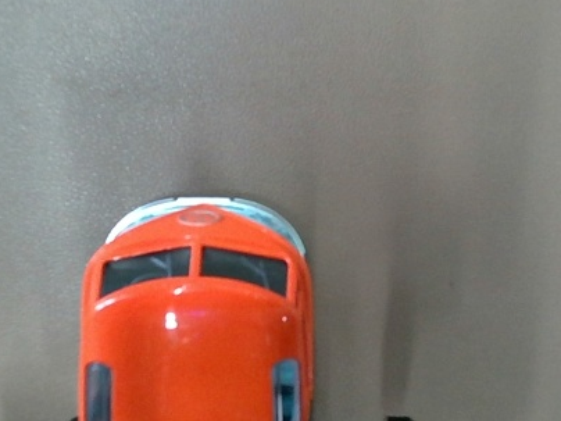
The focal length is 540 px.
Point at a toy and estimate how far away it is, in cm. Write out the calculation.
Location: (196, 381)
Edges: (79, 376), (311, 376)
Apparent size = 311 - 79 = 232 px
Real size ≈ 4.7 cm
Depth = focal length · real size / apparent size = 540 · 4.7 / 232 = 10.9 cm
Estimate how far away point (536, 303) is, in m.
0.155
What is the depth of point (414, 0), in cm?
14.2
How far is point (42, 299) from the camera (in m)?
0.143
